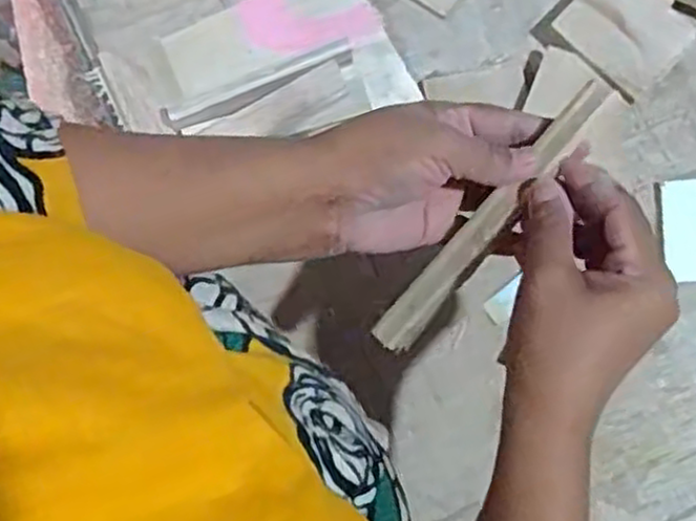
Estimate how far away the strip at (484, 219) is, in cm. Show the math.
Edges: (610, 88), (383, 348)
True size: about 17.6 cm
Apparent size = sqrt((610 - 383)^2 + (348 - 88)^2) = 345 px
Focal length: about 760 px
Depth = focal length * true size / apparent size = 760 * 17.6 / 345 = 38.8 cm
